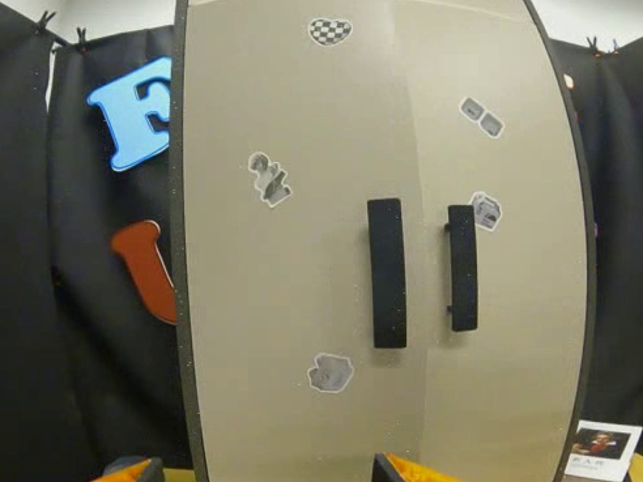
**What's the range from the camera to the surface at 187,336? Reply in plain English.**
The distance from the camera to the surface at 187,336 is 42.6 centimeters.

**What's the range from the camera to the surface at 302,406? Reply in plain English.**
The distance from the camera to the surface at 302,406 is 40.7 centimeters.

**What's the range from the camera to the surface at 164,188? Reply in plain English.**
The distance from the camera to the surface at 164,188 is 100.5 centimeters.

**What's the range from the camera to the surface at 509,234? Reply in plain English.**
The distance from the camera to the surface at 509,234 is 45.3 centimeters.

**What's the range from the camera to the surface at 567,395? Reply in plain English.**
The distance from the camera to the surface at 567,395 is 45.2 centimeters.

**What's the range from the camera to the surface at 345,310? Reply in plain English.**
The distance from the camera to the surface at 345,310 is 40.7 centimeters.

